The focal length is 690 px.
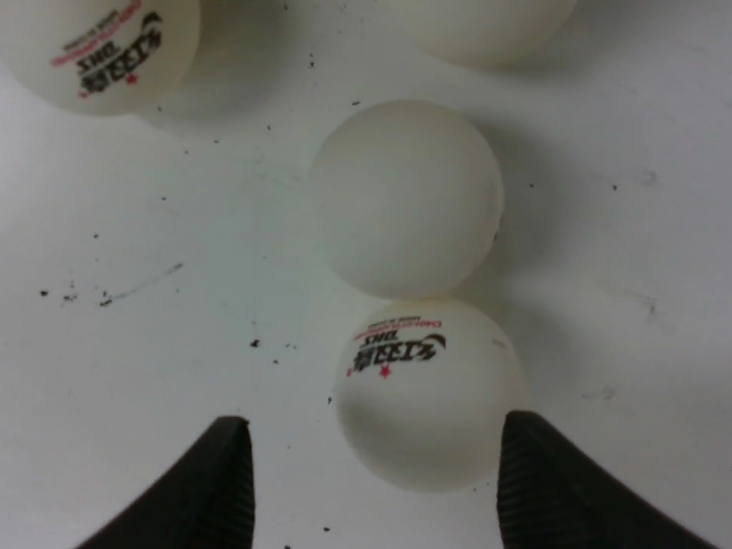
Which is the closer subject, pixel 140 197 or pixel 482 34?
pixel 482 34

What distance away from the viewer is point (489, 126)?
160 mm

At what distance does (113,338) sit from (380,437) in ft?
0.239

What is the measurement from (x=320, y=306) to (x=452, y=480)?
0.052 metres

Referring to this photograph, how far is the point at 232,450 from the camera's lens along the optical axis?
0.101 meters

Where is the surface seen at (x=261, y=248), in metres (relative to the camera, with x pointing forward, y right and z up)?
(0.163, -0.025, 0.006)

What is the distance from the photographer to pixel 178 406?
167 mm

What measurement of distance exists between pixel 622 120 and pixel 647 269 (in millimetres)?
35

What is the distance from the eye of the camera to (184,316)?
0.165m

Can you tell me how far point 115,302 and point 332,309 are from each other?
52mm

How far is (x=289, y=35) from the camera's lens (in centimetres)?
15.7

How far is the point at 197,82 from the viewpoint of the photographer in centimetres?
15.9

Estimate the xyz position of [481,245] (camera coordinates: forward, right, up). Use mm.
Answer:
(137, 23, 6)

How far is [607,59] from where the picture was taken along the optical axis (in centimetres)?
15.8

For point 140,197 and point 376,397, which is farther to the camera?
point 140,197

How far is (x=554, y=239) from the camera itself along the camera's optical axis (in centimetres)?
16.3
